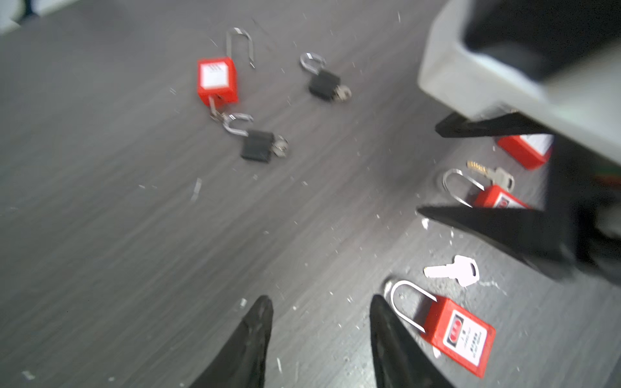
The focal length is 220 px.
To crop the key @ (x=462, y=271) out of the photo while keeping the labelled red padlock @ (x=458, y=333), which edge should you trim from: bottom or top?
top
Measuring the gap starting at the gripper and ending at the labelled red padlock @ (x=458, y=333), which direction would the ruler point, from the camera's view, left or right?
right
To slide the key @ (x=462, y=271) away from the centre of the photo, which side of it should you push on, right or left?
left
